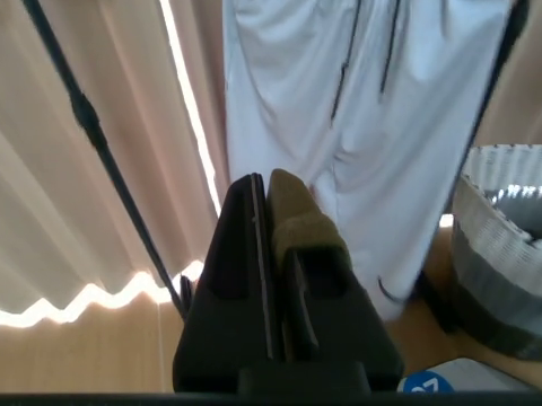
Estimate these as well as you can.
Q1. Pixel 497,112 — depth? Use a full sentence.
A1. The distance from the camera to pixel 497,112 is 1.104 m.

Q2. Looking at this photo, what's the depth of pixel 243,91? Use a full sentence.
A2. The camera's distance to pixel 243,91 comes out to 0.773 m.

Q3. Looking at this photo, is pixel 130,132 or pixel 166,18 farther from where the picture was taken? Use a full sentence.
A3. Comparing pixel 130,132 with pixel 166,18, the object at greater depth is pixel 130,132.

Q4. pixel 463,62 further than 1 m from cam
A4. No.

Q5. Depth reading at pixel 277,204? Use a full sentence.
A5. Seen from the camera, pixel 277,204 lies at a depth of 0.111 m.

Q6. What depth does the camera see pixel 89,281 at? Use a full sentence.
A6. Measured from the camera, pixel 89,281 is 1.261 m away.

